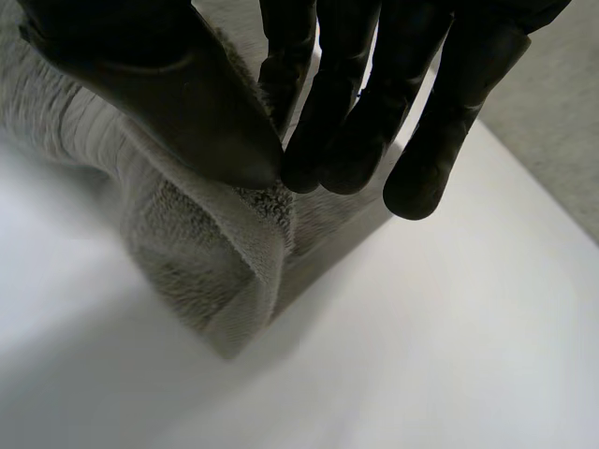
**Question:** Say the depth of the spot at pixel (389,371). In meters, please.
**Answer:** Roughly 0.216 m.

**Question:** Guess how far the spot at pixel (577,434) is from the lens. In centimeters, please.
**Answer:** Estimated at 27.7 cm.

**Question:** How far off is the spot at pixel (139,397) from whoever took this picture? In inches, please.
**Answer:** Close to 5.7 in.

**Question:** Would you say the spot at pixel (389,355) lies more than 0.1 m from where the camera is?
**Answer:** Yes

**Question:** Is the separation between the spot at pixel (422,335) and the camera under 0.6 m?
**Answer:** Yes

